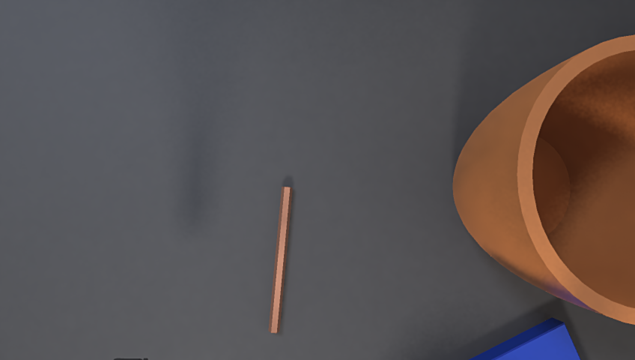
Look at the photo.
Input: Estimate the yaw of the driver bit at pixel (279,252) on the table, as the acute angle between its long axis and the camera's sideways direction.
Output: 85°.
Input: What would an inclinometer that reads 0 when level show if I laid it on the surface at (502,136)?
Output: 88°.
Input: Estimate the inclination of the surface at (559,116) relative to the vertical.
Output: 15°.
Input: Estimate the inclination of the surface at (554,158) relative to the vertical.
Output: 90°.
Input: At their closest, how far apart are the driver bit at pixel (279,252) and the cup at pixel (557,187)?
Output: 6 cm.
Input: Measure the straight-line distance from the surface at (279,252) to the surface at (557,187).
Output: 12 cm.
